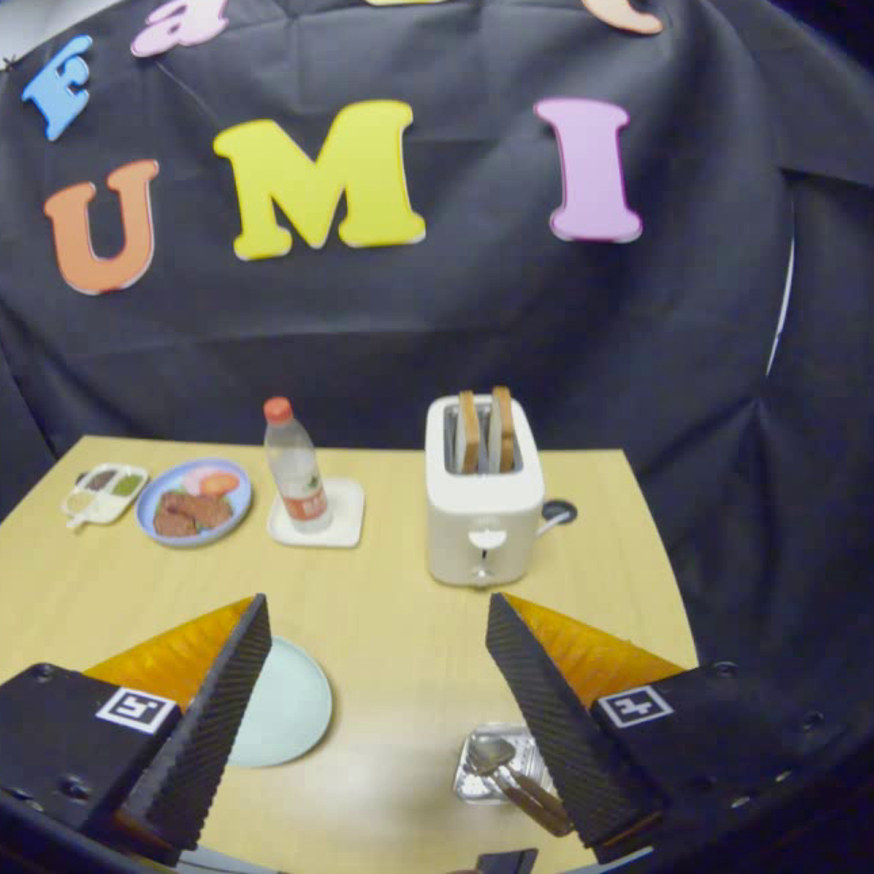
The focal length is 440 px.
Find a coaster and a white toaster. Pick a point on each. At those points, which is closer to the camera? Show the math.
Coaster: at (343, 491), depth ≈ 66.5 cm
White toaster: at (487, 504), depth ≈ 40.5 cm
Depths: 40.5 < 66.5
Closer to the camera: white toaster
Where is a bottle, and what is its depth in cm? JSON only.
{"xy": [289, 443], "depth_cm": 50.7}
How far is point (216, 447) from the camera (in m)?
0.822
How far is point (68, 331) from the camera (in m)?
0.803
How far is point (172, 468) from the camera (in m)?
0.706
